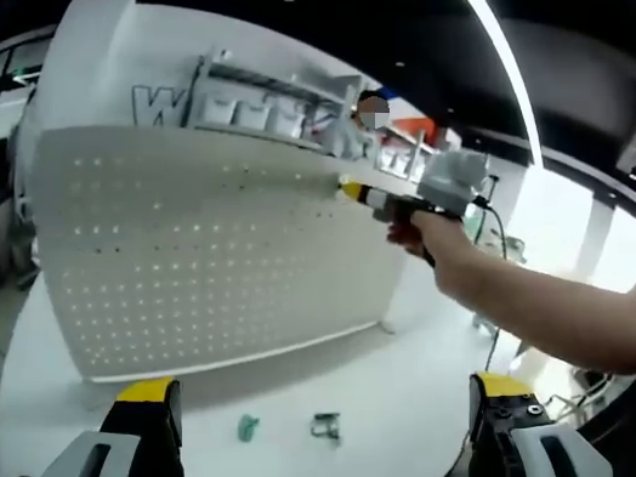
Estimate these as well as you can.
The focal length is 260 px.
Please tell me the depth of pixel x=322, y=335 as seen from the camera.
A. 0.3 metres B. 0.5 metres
B. 0.5 metres
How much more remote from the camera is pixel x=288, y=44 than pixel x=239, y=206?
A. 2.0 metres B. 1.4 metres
A. 2.0 metres
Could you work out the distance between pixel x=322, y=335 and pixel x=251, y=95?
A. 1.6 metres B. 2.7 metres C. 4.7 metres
B. 2.7 metres
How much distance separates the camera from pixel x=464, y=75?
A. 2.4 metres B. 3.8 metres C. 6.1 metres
A. 2.4 metres
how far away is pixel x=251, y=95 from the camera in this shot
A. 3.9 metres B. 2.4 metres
B. 2.4 metres
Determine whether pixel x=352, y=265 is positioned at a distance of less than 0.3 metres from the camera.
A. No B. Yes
A. No
